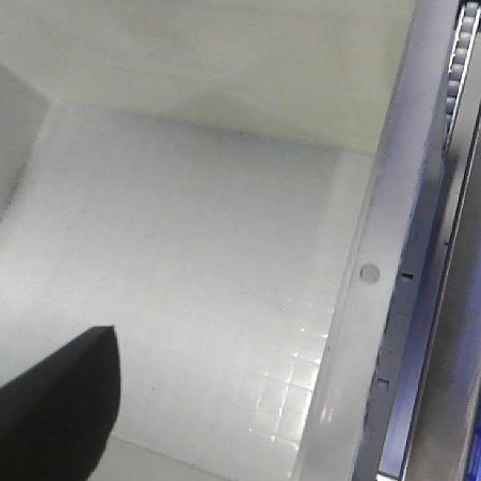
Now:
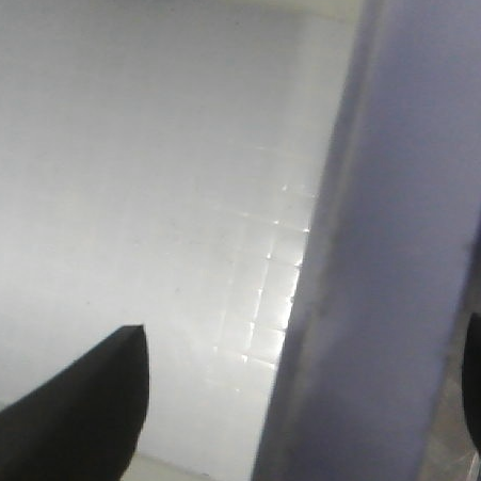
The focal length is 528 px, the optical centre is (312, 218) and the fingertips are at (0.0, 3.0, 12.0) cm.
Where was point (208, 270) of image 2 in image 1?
[263, 316]
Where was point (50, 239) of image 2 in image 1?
[147, 295]
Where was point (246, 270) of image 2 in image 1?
[293, 315]
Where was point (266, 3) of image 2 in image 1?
[315, 143]
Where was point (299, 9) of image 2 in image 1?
[336, 146]
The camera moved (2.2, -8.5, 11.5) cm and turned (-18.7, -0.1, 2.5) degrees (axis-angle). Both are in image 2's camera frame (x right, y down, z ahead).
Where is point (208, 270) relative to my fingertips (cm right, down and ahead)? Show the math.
Same point in image 1: (263, 316)
Lens distortion: small
Corrected for the turn = (263, 316) rotated by (18.7, 0.1, -2.5) degrees = (265, 144)
Parallax in y = 144 - 270 = -126 px
Pixels from centre = 144 - 218 = -74 px
Depth = (focal length * move down - pixels from centre * move ahead) / parallax = (528 * (-8.5) - (-74) * 11.5) / (-126) = (-4488 - (-851)) / (-126) = -3637 / (-126) = 28.9 cm
Right of the camera = (x - centre x) * depth / focal length = (208 - 312) * 28.9 / 528 = -5.7 cm
Down from the camera = (y - centre y) * depth / focal length = (270 - 218) * 28.9 / 528 = 2.8 cm
From the fingertips = (right, down, depth) - fingertips = (-5.7, 2.8, 28.9) - (0.0, 3.0, 12.0) = (-5.7, -0.2, 16.9) cm
Between the fingers? no
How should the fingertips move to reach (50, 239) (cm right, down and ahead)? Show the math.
Same point in image 1: (147, 295)
Lens distortion: small
Corrected for the turn = (147, 295) rotated by (18.7, 0.1, -2.5) degrees = (147, 128)
Parallax in y = 128 - 239 = -111 px
Pixels from centre = 128 - 218 = -90 px
Depth = (focal length * move down - pixels from centre * move ahead) / parallax = (528 * (-8.5) - (-90) * 11.5) / (-111) = (-4488 - (-1035)) / (-111) = -3453 / (-111) = 31.1 cm
Right of the camera = (x - centre x) * depth / focal length = (50 - 312) * 31.1 / 528 = -15.4 cm
Down from the camera = (y - centre y) * depth / focal length = (239 - 218) * 31.1 / 528 = 1.2 cm
From the fingertips = (right, down, depth) - fingertips = (-15.4, 1.2, 31.1) - (0.0, 3.0, 12.0) = (-15.4, -1.8, 19.1) cm
Between the fingers? no
